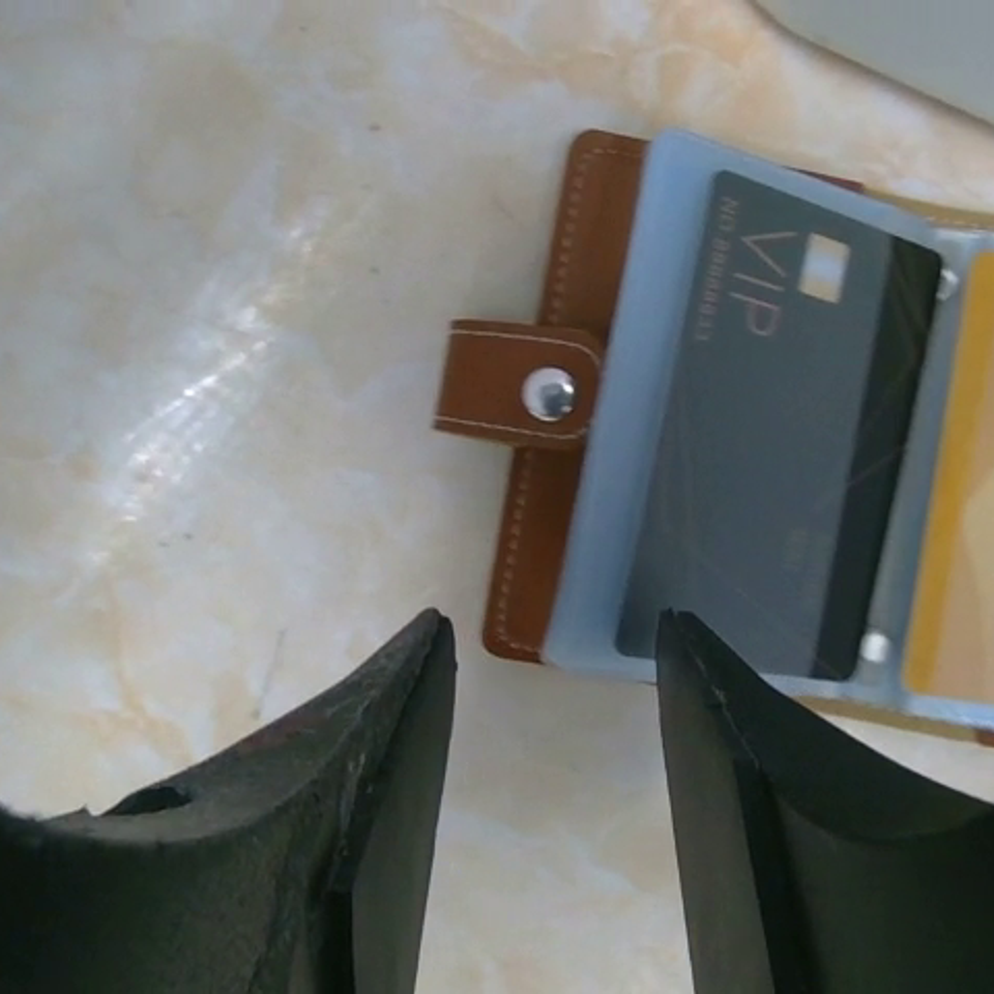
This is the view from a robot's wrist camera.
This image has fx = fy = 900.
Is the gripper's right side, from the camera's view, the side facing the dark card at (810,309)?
yes
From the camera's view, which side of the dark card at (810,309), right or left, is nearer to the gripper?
left
